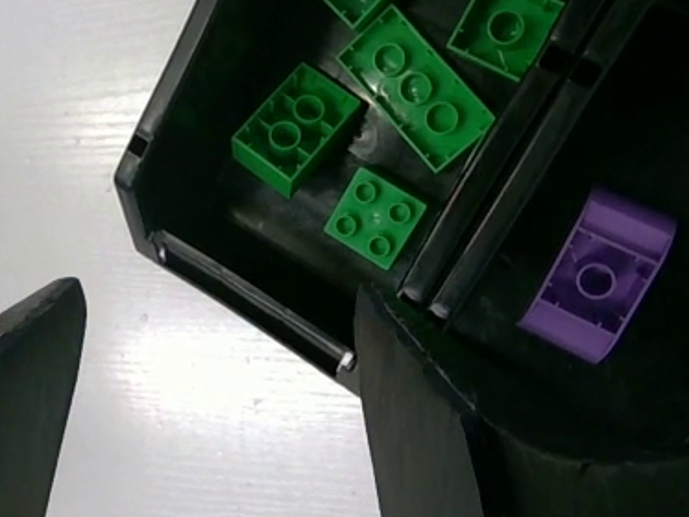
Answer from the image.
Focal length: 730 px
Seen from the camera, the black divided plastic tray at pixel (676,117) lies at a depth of 26.5 centimeters.
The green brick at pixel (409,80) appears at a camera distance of 29.1 centimeters.
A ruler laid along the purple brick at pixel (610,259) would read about 5.8 centimeters.
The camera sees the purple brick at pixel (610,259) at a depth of 25.9 centimeters.
